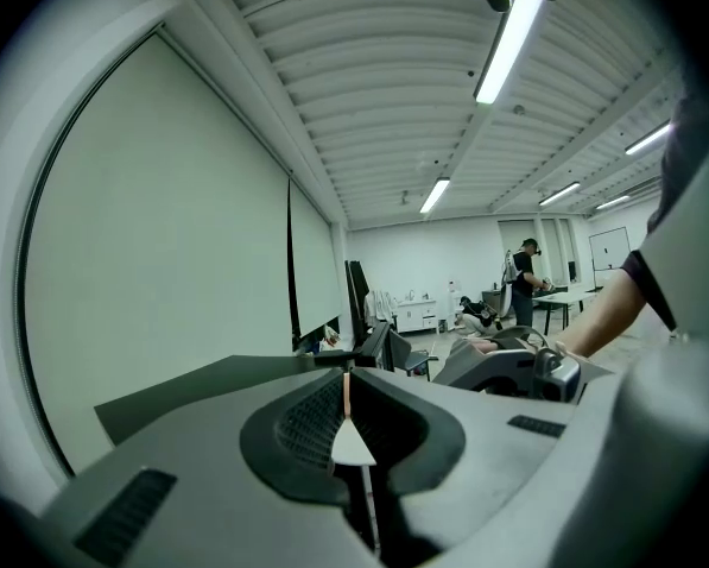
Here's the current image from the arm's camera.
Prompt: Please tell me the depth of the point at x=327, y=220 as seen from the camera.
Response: 11.0 feet

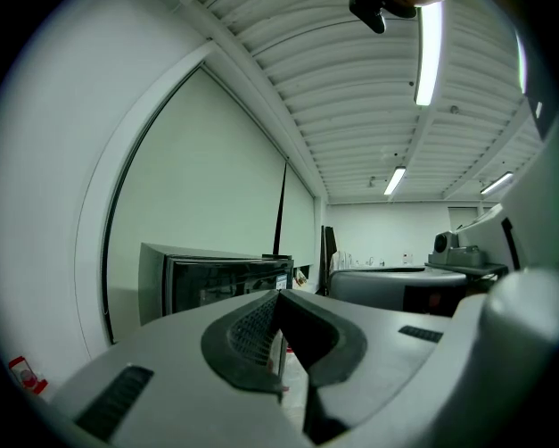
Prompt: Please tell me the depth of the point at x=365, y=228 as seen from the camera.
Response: 12.3 feet

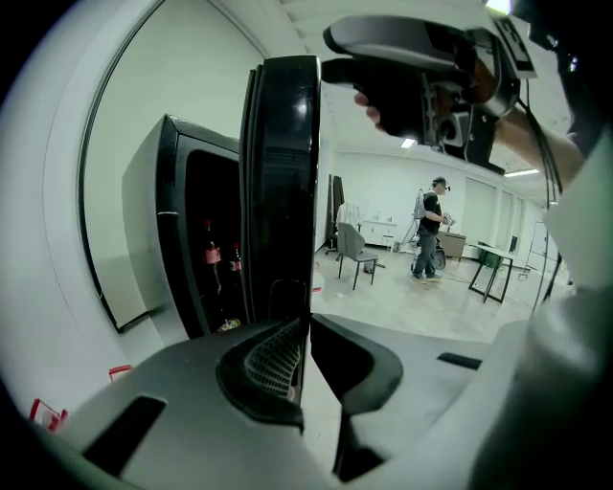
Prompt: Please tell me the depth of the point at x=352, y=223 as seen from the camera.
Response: 10.0 feet

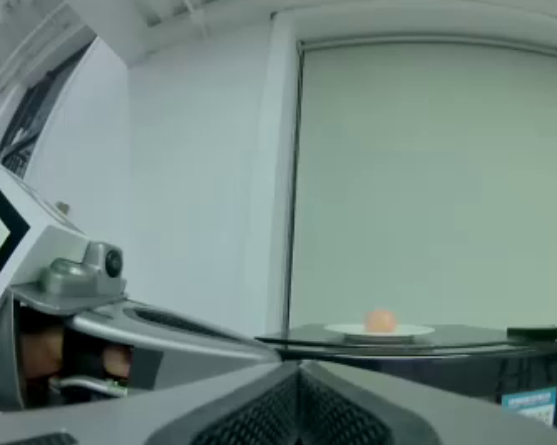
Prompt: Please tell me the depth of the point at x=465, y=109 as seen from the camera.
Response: 3.3 feet

